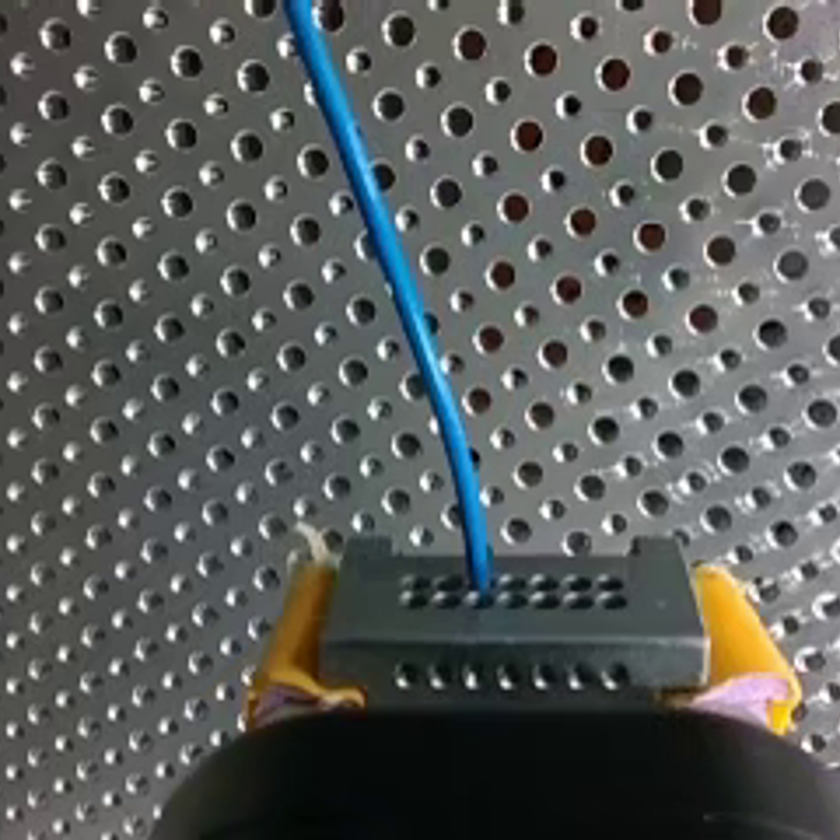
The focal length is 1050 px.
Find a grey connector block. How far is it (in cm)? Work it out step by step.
Position in the image: (582, 631)
Opposite edges: (327, 623), (701, 623)
Size in pixels = 701 − 327 = 374 px
Real size ≈ 4.0 cm
Distance = focal length × real size / size in pixels = 1050 × 4.0 / 374 = 11.2 cm
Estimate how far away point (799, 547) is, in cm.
32.7
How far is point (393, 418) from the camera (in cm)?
33.3
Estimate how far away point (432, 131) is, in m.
0.30
